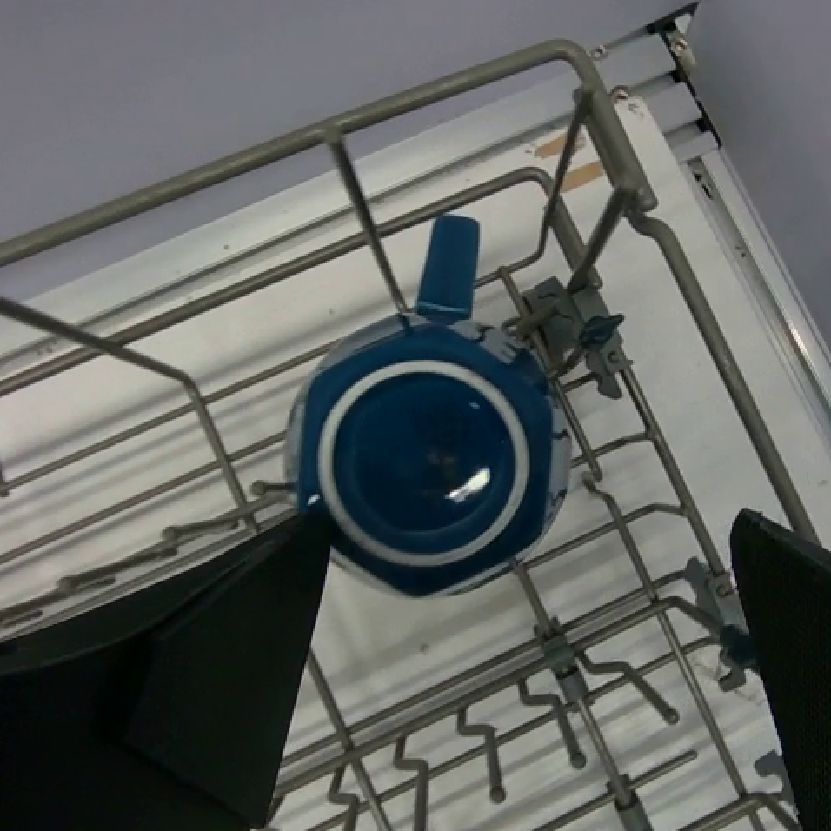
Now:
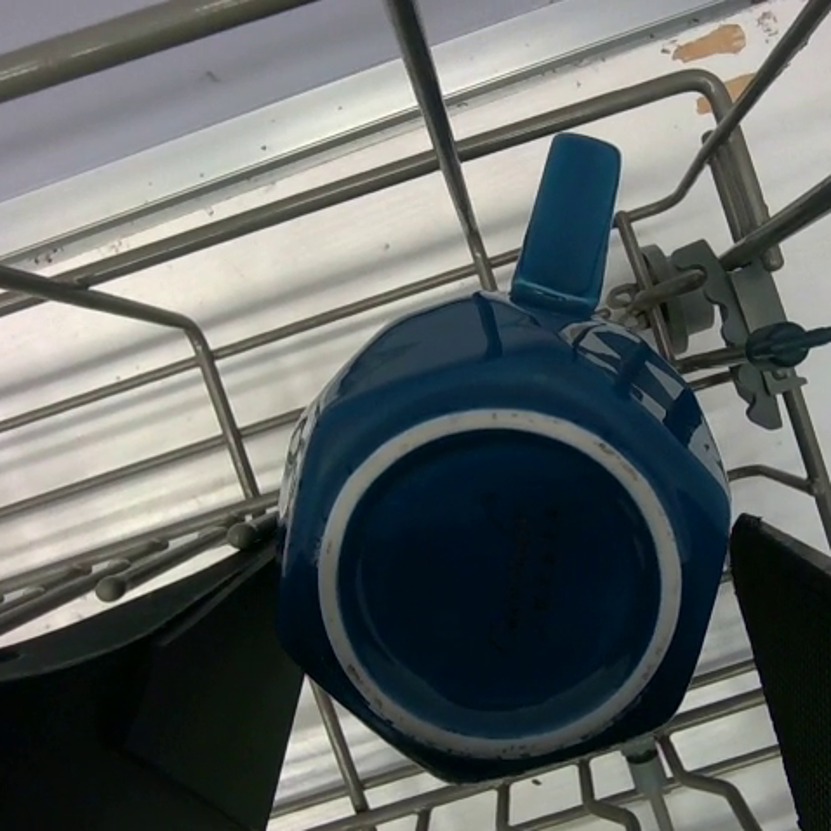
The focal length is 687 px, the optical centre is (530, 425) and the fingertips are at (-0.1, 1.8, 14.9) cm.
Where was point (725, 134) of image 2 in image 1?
[553, 205]
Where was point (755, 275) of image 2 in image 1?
[588, 294]
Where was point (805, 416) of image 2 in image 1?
[637, 386]
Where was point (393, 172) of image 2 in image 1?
[330, 251]
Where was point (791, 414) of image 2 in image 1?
[628, 386]
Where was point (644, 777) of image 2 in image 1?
[570, 689]
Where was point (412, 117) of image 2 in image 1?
[344, 214]
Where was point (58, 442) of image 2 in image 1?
[71, 495]
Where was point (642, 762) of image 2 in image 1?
[566, 676]
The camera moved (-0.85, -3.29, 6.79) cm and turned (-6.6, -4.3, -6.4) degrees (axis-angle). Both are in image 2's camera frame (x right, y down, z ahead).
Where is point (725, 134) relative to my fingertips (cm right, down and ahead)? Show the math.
Match in image 1: (553, 205)
Lens distortion: small
Corrected for the turn = (553, 205) rotated by (6.6, 4.3, 6.4) degrees = (637, 119)
Disparity in x = 637 - 725 = -88 px
Pixels from centre = 637 - 530 = 107 px
Depth = (focal length * move right - pixels from centre * move ahead) / disparity = (687 * (-0.85) - 107 * 6.79) / (-88) = (-583.95 - 726.53) / (-88) = -1310.48 / (-88) = 14.9 cm
Right of the camera = (x - centre x) * depth / focal length = (725 - 530) * 14.9 / 687 = 4.2 cm
Down from the camera = (y - centre y) * depth / focal length = (134 - 425) * 14.9 / 687 = -6.3 cm
Offset = (right, down, depth) - fingertips = (4.2, -6.3, 14.9) - (-0.1, 1.8, 14.9) = (4.3, -8.1, 0.0) cm
Between the fingers? no
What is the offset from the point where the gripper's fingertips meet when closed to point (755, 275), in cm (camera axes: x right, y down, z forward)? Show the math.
Match in image 1: (588, 294)
Lens distortion: small
Corrected for the turn = (588, 294) rotated by (6.6, 4.3, 6.4) degrees = (662, 219)
Disparity in x = 662 - 755 = -93 px
Pixels from centre = 662 - 530 = 132 px
Depth = (focal length * move right - pixels from centre * move ahead) / disparity = (687 * (-0.85) - 132 * 6.79) / (-93) = (-583.95 - 896.28) / (-93) = -1480.23 / (-93) = 15.9 cm
Right of the camera = (x - centre x) * depth / focal length = (755 - 530) * 15.9 / 687 = 5.2 cm
Down from the camera = (y - centre y) * depth / focal length = (275 - 425) * 15.9 / 687 = -3.5 cm
Offset = (right, down, depth) - fingertips = (5.2, -3.5, 15.9) - (-0.1, 1.8, 14.9) = (5.3, -5.3, 1.0) cm
Between the fingers? no
